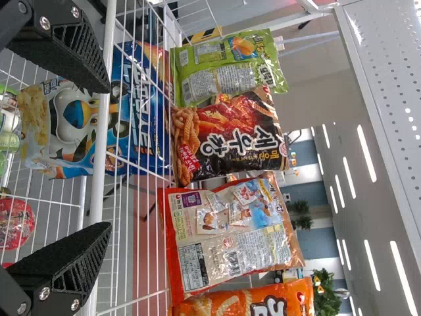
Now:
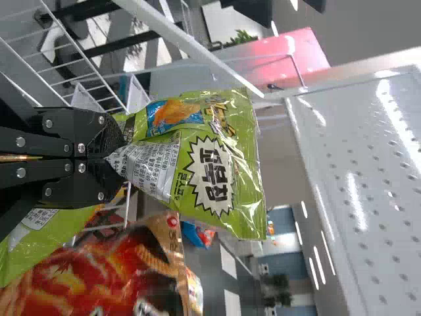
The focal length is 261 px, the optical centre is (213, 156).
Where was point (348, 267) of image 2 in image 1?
[374, 109]
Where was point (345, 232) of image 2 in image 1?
[373, 91]
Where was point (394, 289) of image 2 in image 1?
[400, 116]
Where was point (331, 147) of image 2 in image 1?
[368, 40]
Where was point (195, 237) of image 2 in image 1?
hidden
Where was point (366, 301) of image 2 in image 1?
[383, 124]
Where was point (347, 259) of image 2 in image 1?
[374, 105]
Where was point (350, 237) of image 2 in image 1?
[377, 93]
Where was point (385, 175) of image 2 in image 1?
[404, 55]
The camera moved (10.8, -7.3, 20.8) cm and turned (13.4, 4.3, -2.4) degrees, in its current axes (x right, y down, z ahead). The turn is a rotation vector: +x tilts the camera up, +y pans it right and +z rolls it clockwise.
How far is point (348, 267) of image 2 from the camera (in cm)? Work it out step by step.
Match in image 1: (374, 109)
Lens distortion: small
Without the rotation = (374, 109) rotated by (-13.4, -4.3, 2.4) degrees = (347, 177)
Parallax in y = 177 - 267 = -90 px
Pixels from centre = 177 - 156 = 21 px
Depth = (focal length × move down - pixels from centre × move ahead) / parallax = (261 × (-7.3) - 21 × 20.8) / (-90) = (-1905.3 - 436.8) / (-90) = -2342.1 / (-90) = 26.0 cm
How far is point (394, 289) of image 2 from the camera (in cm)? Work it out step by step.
Match in image 1: (400, 116)
Lens distortion: small
Without the rotation = (400, 116) rotated by (-13.4, -4.3, 2.4) degrees = (371, 185)
Parallax in y = 185 - 289 = -104 px
Pixels from centre = 185 - 156 = 29 px
Depth = (focal length × move down - pixels from centre × move ahead) / parallax = (261 × (-7.3) - 29 × 20.8) / (-104) = (-1905.3 - 603.2) / (-104) = -2508.5 / (-104) = 24.1 cm
